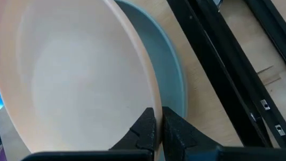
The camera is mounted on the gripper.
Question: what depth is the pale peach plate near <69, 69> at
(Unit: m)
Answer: 0.149 m or so.

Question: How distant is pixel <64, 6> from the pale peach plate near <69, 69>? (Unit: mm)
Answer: I get 50 mm.

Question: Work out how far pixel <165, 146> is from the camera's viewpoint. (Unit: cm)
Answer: 8.8 cm.

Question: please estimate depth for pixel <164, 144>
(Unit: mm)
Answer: It's about 89 mm away.

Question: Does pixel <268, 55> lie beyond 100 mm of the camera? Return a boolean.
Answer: True

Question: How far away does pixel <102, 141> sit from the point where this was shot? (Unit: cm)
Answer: It's 14.1 cm away.

